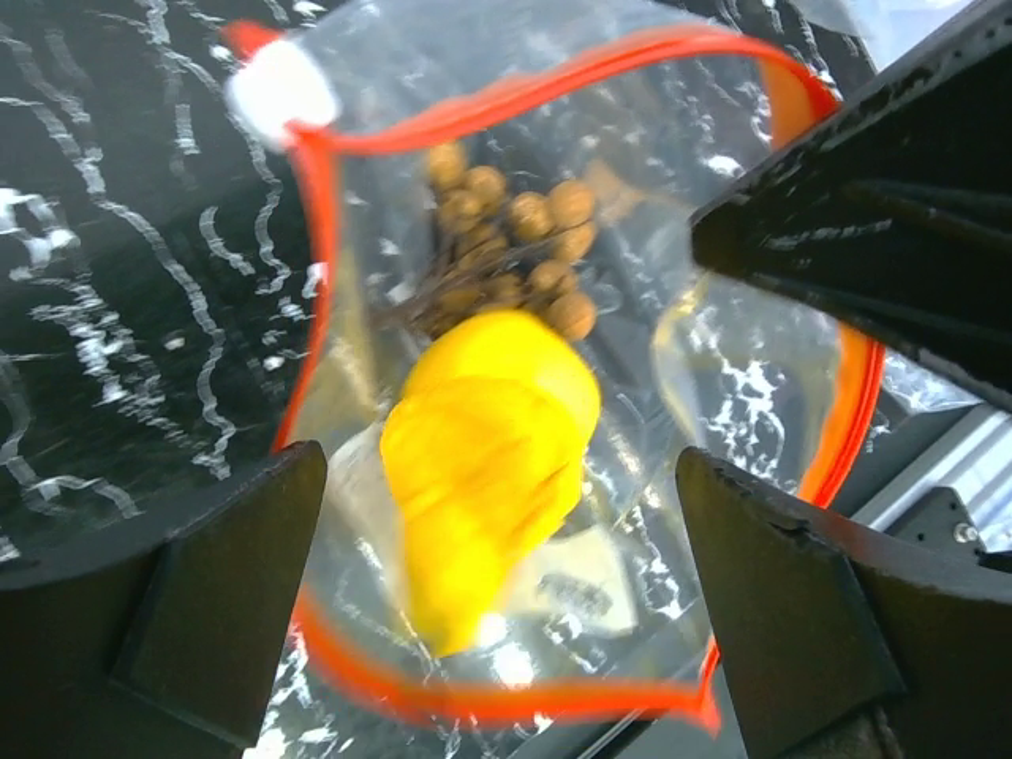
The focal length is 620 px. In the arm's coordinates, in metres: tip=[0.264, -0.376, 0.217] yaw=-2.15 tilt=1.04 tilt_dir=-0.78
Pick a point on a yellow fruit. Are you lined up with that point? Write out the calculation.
Yellow fruit: pixel (500, 343)
Spot straight below the gripper: (462, 466)
Offset right in the image ≈ 0.023 m
Offset up in the image ≈ 0.046 m
Image right, in the arm's axes = (cos(yaw), sin(yaw)) = (cos(-2.15), sin(-2.15)) = (-0.547, -0.837)
Image up, in the arm's axes = (-sin(yaw), cos(yaw)) = (0.837, -0.547)
Move = offset right × image right + offset up × image up = 0.023 × (-0.547, -0.837) + 0.046 × (0.837, -0.547) = (0.026, -0.044) m
Goal = tip + move = (0.264, -0.376) + (0.026, -0.044) = (0.290, -0.420) m
Length of the move = √(0.026² + (-0.044)²) = 0.051 m
Lined up (within 0.02 m)? 0.051 ≥ 0.02, so no
